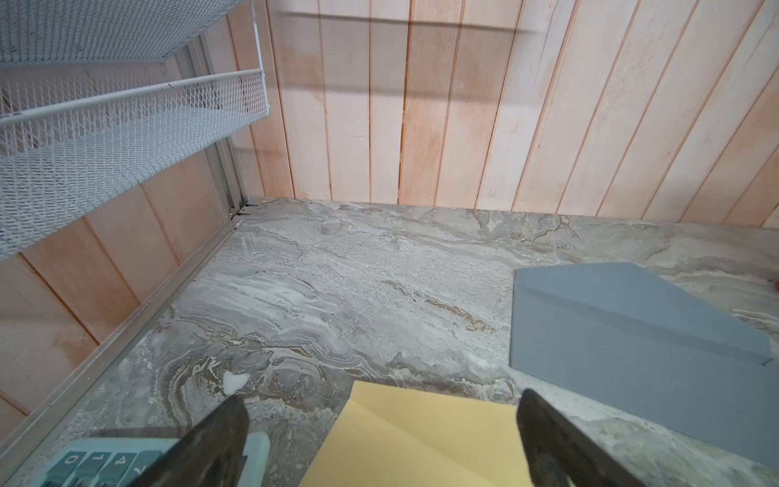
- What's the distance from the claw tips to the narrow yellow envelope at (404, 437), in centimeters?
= 11.8
